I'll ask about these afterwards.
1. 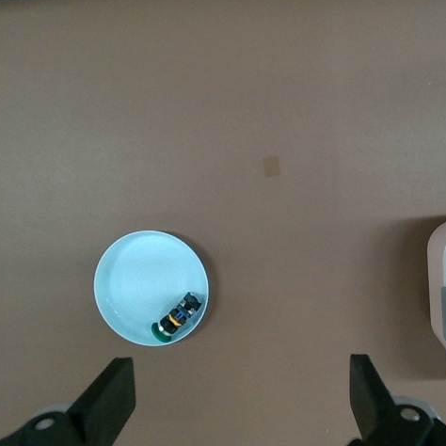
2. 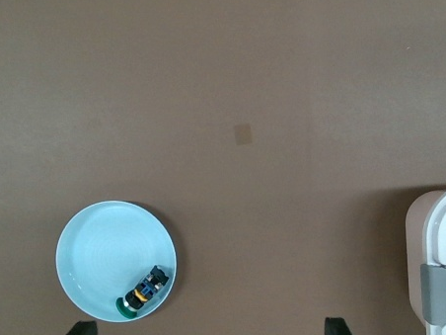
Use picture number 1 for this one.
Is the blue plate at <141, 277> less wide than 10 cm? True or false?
false
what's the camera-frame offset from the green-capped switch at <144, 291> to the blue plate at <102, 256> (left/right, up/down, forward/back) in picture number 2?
left 7.5 cm / up 4.4 cm / forward 3.7 cm
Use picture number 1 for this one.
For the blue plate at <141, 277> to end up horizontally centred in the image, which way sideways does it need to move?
right
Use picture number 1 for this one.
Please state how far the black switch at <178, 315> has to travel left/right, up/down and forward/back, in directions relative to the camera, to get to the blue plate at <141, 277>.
left 6.8 cm / up 5.3 cm / forward 3.6 cm
